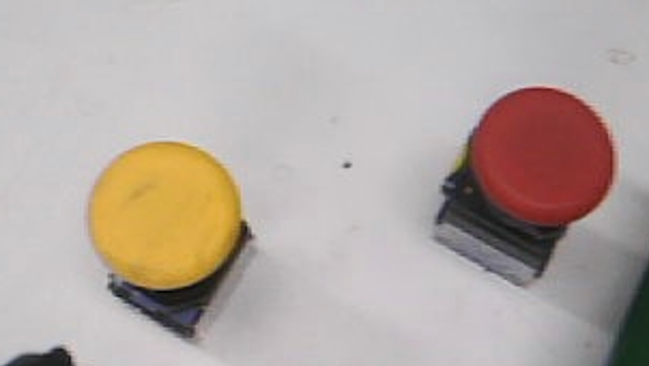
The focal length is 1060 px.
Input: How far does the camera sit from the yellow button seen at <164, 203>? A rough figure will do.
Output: About 26 cm.
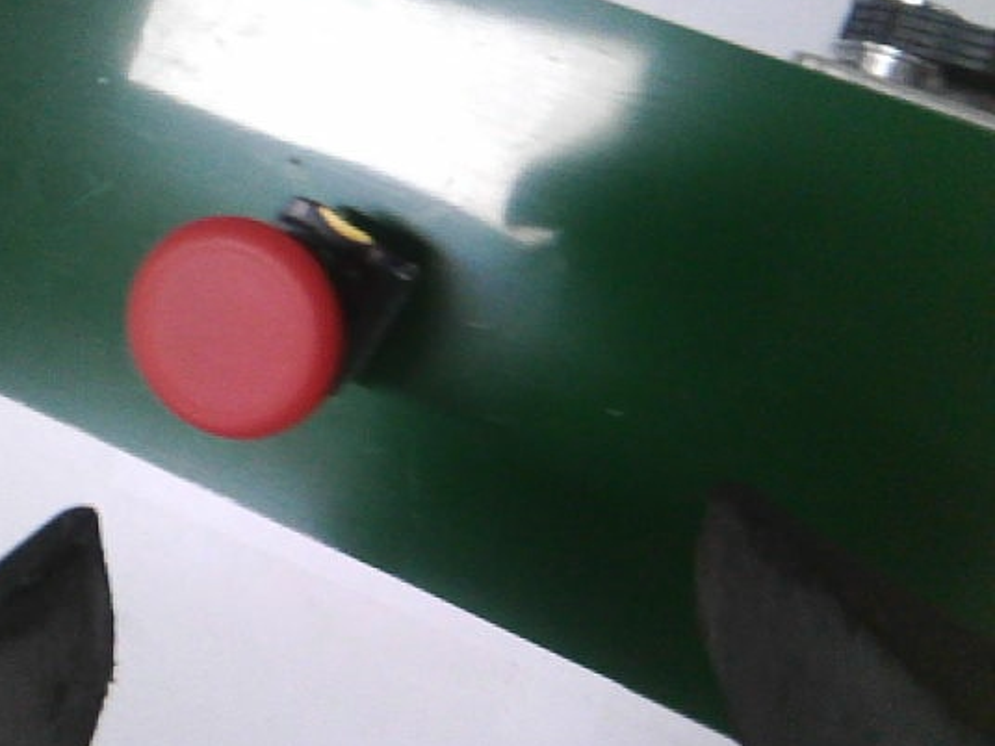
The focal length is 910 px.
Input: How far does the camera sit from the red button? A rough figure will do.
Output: About 15 cm.
